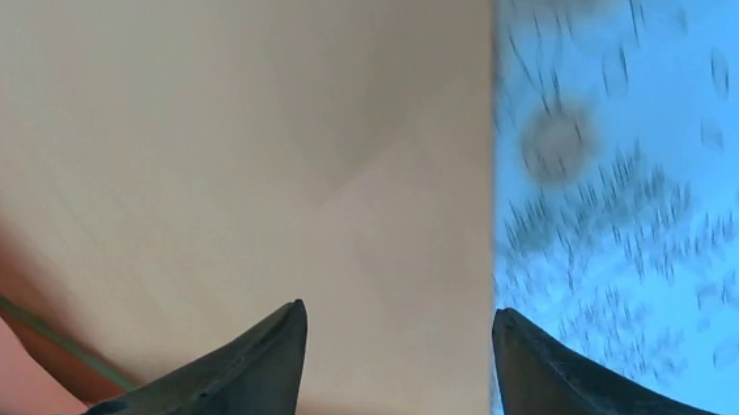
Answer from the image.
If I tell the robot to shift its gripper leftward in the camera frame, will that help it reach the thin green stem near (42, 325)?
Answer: Yes
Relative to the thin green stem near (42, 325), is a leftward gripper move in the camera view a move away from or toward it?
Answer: Toward
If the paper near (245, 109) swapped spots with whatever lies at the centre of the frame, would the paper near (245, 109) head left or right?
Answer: Right
